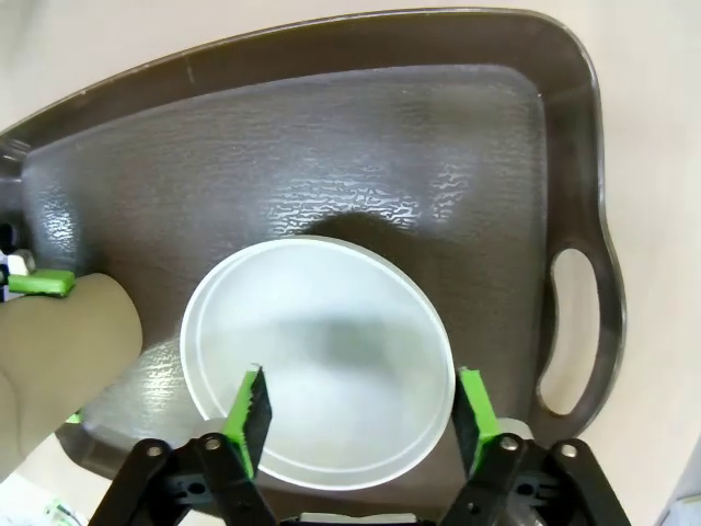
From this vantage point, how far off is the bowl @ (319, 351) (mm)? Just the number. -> 165
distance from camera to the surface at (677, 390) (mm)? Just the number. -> 173
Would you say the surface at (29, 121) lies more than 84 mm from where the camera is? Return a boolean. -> true
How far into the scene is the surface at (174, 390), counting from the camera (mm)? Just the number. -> 238
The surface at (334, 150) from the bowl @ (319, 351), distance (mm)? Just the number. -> 90
